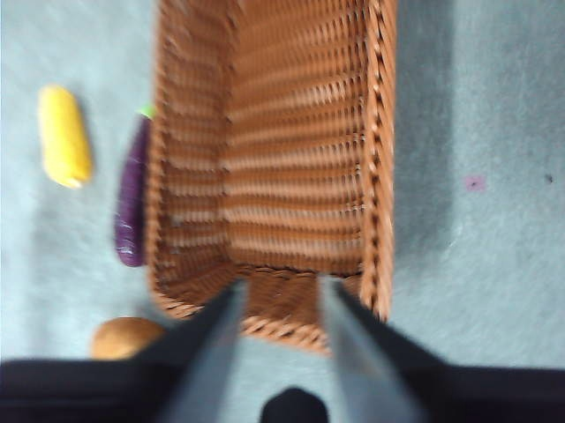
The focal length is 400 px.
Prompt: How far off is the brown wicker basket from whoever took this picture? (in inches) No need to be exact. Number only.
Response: 12

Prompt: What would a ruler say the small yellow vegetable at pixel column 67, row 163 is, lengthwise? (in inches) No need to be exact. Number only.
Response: 5

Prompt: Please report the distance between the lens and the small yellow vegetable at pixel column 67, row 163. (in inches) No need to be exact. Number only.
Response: 18

